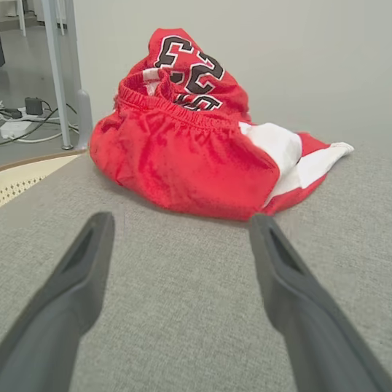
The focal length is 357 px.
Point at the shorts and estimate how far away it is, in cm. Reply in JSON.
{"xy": [194, 144], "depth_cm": 30.9}
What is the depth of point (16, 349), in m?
0.064
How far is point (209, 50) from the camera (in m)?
0.797
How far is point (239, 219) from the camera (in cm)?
28.6
